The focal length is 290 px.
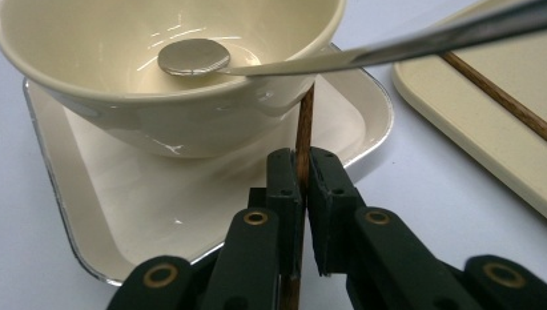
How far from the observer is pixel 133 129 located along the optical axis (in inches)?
3.51

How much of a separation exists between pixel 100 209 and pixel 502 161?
19.0 centimetres

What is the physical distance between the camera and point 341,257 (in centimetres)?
7.8

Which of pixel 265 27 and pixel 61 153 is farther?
pixel 265 27

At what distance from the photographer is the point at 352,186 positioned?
7.9 centimetres

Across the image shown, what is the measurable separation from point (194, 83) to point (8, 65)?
13.1cm

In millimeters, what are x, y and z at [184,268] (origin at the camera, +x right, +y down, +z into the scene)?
(-18, 22, 57)

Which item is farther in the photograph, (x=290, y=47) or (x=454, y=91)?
(x=454, y=91)

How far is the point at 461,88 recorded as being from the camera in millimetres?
166

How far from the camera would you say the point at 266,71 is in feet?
0.248

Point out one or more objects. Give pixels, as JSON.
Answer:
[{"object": "brown chopstick", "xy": [305, 121]}]

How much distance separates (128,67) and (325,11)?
101mm

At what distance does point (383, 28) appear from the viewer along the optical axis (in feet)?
0.655

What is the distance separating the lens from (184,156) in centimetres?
11.6

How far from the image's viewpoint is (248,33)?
0.540ft

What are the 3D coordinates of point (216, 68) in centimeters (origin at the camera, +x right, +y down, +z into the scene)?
(-2.9, -4.4, 14.5)

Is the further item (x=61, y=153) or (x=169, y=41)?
(x=169, y=41)

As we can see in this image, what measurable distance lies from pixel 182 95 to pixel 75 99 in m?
0.032
